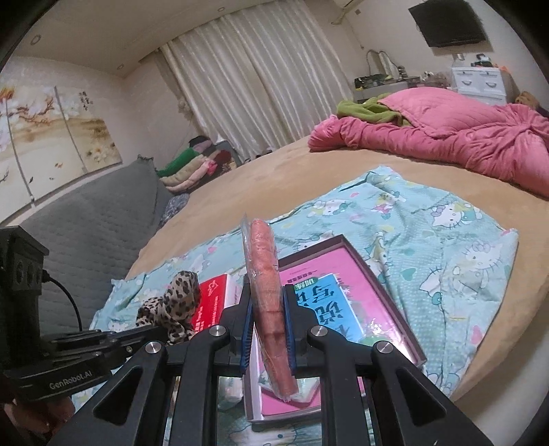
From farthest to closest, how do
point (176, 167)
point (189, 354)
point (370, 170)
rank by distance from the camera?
1. point (176, 167)
2. point (370, 170)
3. point (189, 354)

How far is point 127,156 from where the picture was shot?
174.1 centimetres

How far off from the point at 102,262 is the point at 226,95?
254.5cm

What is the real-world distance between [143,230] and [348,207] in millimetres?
1296

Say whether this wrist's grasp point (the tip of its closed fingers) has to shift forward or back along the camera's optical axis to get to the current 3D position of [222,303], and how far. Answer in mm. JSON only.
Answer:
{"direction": "forward", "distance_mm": 198}

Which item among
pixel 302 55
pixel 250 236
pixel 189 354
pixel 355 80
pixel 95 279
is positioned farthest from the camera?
pixel 355 80

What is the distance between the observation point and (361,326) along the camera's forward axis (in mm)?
271

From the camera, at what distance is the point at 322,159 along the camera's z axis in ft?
3.30

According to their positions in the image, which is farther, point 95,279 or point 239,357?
point 95,279

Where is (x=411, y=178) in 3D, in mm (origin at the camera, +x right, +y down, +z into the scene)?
(419, -166, 515)

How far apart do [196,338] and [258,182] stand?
1122 mm

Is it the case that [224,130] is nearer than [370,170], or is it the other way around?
[370,170]

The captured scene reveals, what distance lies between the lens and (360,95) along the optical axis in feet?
8.03

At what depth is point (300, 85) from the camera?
2.42 metres

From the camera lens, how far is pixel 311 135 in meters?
1.16

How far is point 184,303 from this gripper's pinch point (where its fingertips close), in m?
0.08

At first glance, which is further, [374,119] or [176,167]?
[176,167]

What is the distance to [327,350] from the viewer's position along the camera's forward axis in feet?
0.22

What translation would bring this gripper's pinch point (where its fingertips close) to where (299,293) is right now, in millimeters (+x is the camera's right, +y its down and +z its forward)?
(52, 72, 250)

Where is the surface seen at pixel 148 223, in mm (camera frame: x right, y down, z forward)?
(-876, -79, 1345)

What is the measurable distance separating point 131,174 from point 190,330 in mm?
1780

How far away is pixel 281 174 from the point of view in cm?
107.2

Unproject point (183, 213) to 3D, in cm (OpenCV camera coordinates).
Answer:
(-58.7, -14.0, 133.8)

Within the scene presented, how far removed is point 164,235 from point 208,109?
213.2cm

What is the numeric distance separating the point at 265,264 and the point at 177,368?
0.07 meters

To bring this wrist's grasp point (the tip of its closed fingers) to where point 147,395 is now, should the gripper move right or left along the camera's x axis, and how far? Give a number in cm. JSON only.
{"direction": "left", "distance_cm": 3.8}

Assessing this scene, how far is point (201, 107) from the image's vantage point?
7.810ft
